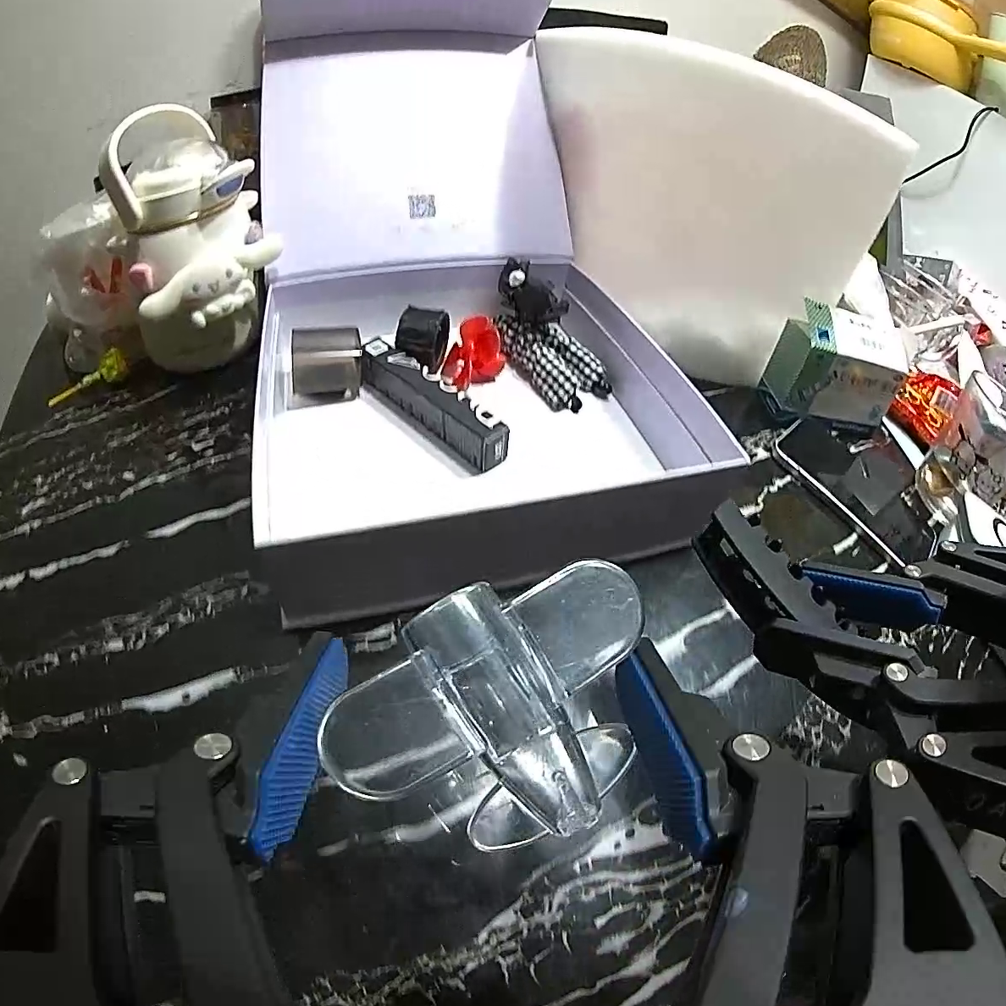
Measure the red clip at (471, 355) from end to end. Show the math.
True span ≈ 4.1 cm
Endpoints: (460, 322), (480, 381)
Span in the image = sqrt((480 - 460)^2 + (381 - 322)^2) = 62 px
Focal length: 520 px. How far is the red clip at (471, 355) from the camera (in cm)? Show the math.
Distance = focal length * true span / span in the image = 520 * 4.1 / 62 = 34.4 cm
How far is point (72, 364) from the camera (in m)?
0.316
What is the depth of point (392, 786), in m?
0.098
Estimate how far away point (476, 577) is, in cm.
22.8
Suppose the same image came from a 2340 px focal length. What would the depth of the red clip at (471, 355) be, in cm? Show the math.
Distance = focal length * true span / span in the image = 2340 * 4.1 / 62 = 154.7 cm
